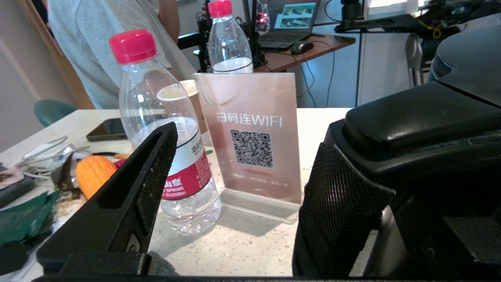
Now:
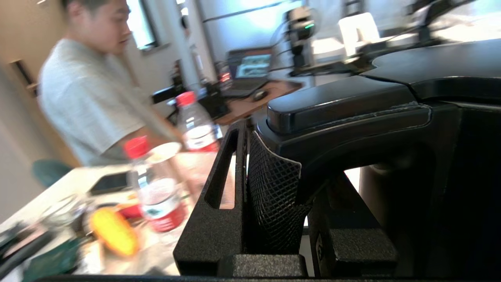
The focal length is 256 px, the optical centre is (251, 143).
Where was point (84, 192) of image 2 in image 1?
[81, 136]
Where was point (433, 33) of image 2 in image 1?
out of view
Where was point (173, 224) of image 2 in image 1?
[185, 189]
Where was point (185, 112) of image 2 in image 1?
[218, 27]
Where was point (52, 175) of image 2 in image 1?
[55, 117]
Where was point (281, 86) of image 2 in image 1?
[326, 41]
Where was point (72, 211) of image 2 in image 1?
[57, 156]
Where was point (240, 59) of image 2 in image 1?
[279, 7]
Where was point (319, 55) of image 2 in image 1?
[375, 7]
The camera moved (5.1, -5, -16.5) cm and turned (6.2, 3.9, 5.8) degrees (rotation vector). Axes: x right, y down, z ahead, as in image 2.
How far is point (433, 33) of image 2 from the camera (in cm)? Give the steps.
Same point in image 1: out of view, so can't triangulate
Estimated depth: about 129.2 cm
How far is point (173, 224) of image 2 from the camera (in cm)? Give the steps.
Same point in image 1: (185, 189)
Lens distortion: small
With the camera's turn undone = (185, 189) rotated by (-6.2, -3.9, -5.8) degrees = (171, 227)
Parallax in y = 227 - 224 = 3 px, too small to triangulate
Estimated depth: about 40.0 cm
